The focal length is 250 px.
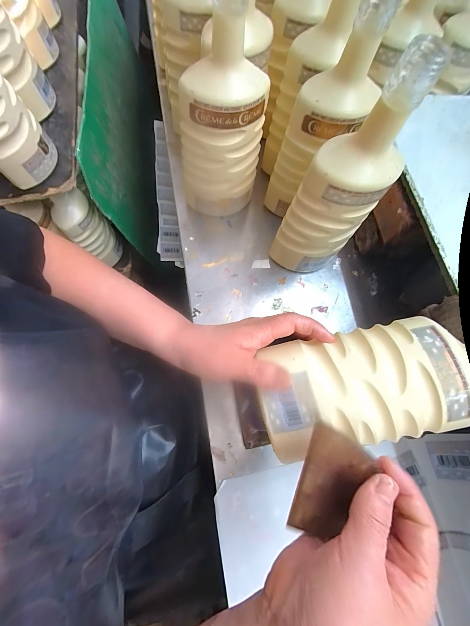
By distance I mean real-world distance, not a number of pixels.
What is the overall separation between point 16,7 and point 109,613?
711 millimetres

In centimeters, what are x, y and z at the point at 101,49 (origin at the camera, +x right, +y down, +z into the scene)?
(-26.3, -52.2, 50.0)

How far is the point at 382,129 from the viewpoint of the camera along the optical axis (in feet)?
0.686

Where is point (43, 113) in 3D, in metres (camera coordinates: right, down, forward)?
(-0.311, -0.325, 0.412)

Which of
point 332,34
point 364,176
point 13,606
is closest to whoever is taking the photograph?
point 13,606

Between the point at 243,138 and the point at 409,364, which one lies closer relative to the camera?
the point at 409,364

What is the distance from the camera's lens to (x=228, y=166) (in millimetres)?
323

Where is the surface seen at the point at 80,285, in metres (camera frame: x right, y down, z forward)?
(-0.160, -0.028, 0.261)

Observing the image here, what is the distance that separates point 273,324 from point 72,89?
1.826ft

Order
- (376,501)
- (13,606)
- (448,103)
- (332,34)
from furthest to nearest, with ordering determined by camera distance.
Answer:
1. (448,103)
2. (332,34)
3. (376,501)
4. (13,606)

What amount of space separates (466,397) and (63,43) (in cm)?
77.9

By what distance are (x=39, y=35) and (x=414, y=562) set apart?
77.3cm

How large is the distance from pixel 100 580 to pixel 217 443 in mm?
171

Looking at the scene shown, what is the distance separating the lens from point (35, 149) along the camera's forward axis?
357 millimetres

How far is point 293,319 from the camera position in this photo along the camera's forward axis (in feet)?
0.795

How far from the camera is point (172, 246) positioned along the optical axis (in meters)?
0.557

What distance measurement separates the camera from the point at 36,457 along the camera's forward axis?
0.154m

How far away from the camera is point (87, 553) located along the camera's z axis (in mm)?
158

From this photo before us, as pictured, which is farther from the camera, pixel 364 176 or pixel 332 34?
pixel 332 34

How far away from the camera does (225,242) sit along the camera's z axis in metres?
0.396

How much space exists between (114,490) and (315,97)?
15.92 inches

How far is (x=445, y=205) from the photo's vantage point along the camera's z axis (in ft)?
1.006

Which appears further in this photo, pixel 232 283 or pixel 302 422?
pixel 232 283
